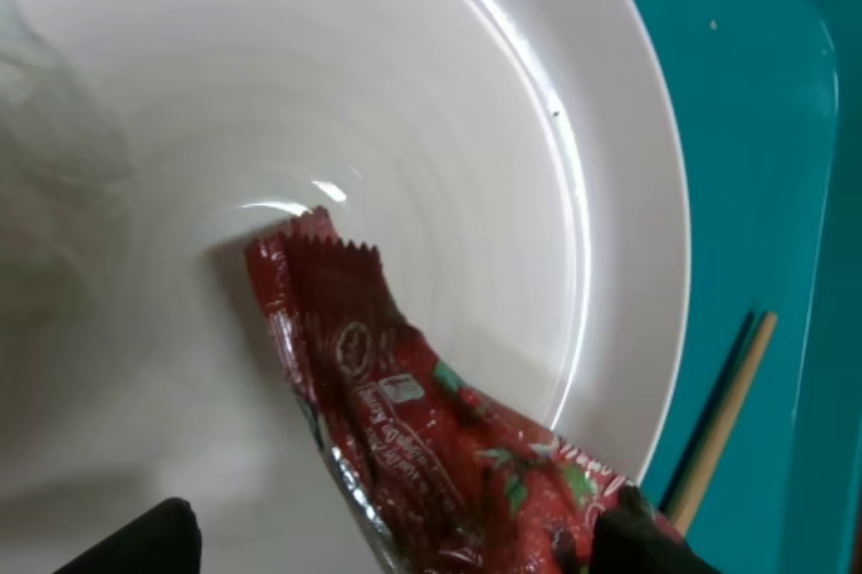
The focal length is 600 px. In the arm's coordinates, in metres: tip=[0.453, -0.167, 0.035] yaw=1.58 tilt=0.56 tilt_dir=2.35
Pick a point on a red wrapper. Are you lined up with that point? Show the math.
Red wrapper: pixel (479, 496)
Going straight down, the gripper lands at: (378, 517)
Offset right in the image ≈ 0.014 m
Offset up in the image ≈ 0.005 m
Image right, in the arm's axes = (cos(yaw), sin(yaw)) = (cos(1.58), sin(1.58)) = (-0.009, 1.000)
Image up, in the arm's axes = (-sin(yaw), cos(yaw)) = (-1.000, -0.009)
Move = offset right * image right + offset up * image up = 0.014 * (-0.009, 1.000) + 0.005 * (-1.000, -0.009) = (-0.005, 0.014) m
Target = tip + move = (0.453, -0.167) + (-0.005, 0.014) = (0.448, -0.153) m
Distance to move = sqrt((-0.005)^2 + 0.014^2) = 0.015 m
Lined up (within 0.02 m)? 0.015 < 0.02, so yes
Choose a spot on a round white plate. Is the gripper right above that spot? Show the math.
Round white plate: pixel (446, 110)
Going straight down, the gripper lands at: (378, 517)
Offset right in the image ≈ 0.024 m
Offset up in the image ≈ 0.075 m
Image right, in the arm's axes = (cos(yaw), sin(yaw)) = (cos(1.58), sin(1.58)) = (-0.009, 1.000)
Image up, in the arm's axes = (-sin(yaw), cos(yaw)) = (-1.000, -0.009)
Move = offset right * image right + offset up * image up = 0.024 * (-0.009, 1.000) + 0.075 * (-1.000, -0.009) = (-0.075, 0.023) m
Target = tip + move = (0.453, -0.167) + (-0.075, 0.023) = (0.378, -0.144) m
Distance to move = sqrt((-0.075)^2 + 0.023^2) = 0.078 m
Lined up (within 0.02 m)? 0.078 >= 0.02, so no
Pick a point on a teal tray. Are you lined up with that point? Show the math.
Teal tray: pixel (789, 61)
Going straight down, the gripper lands at: (378, 517)
Offset right in the image ≈ 0.140 m
Offset up in the image ≈ 0.105 m
Image right, in the arm's axes = (cos(yaw), sin(yaw)) = (cos(1.58), sin(1.58)) = (-0.009, 1.000)
Image up, in the arm's axes = (-sin(yaw), cos(yaw)) = (-1.000, -0.009)
Move = offset right * image right + offset up * image up = 0.140 * (-0.009, 1.000) + 0.105 * (-1.000, -0.009) = (-0.106, 0.139) m
Target = tip + move = (0.453, -0.167) + (-0.106, 0.139) = (0.347, -0.028) m
Distance to move = sqrt((-0.106)^2 + 0.139^2) = 0.175 m
Lined up (within 0.02 m)? 0.175 >= 0.02, so no
